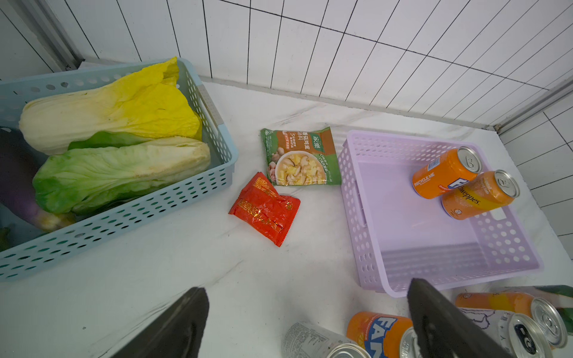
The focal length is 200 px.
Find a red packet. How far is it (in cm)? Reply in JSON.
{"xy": [269, 210], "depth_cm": 32.6}
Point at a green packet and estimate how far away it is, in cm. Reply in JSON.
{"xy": [301, 153], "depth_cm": 39.5}
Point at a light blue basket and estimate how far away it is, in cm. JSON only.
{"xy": [66, 83], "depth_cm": 27.7}
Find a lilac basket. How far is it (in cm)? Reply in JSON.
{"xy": [409, 240], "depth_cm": 39.2}
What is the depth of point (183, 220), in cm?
30.7
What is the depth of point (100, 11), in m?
0.338
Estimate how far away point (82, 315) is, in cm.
23.7
